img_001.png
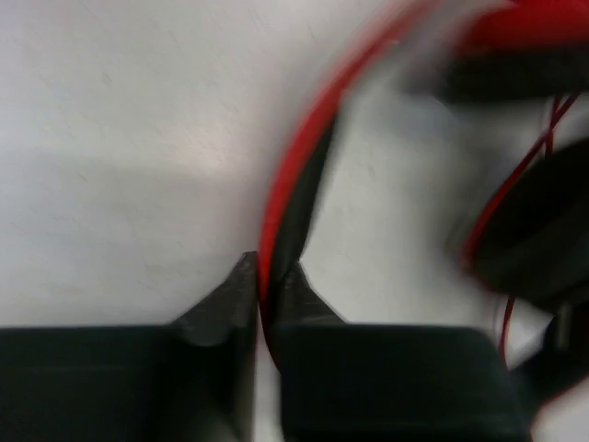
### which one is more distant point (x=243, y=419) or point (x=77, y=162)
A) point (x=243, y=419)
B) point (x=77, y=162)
B

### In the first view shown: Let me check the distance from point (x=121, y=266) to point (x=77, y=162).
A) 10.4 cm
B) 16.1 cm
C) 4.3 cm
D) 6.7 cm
C

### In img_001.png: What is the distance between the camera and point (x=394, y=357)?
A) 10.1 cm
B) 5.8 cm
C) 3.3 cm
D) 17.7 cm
C

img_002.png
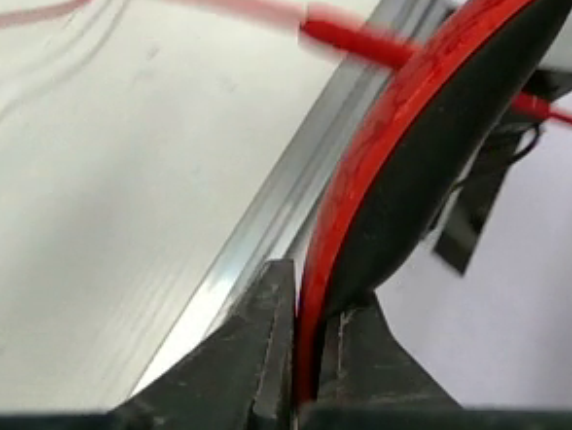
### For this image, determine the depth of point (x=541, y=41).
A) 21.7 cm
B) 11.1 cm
B

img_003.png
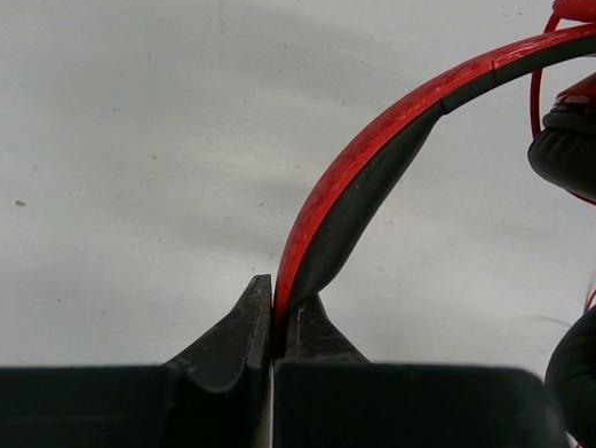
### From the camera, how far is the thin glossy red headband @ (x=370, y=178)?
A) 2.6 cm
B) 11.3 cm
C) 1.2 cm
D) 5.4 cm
B

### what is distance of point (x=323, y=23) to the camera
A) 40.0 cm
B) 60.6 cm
A

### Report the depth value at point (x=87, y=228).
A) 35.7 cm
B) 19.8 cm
A

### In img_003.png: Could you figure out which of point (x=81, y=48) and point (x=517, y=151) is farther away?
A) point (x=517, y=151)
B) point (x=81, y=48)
A

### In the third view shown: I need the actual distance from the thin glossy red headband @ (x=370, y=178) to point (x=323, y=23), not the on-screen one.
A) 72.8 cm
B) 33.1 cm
B

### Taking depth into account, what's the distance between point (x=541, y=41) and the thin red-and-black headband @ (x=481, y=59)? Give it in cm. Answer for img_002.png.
1.0 cm

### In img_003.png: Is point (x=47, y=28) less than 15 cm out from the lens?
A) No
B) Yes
A

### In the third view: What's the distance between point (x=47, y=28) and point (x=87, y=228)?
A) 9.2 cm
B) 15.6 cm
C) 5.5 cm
B

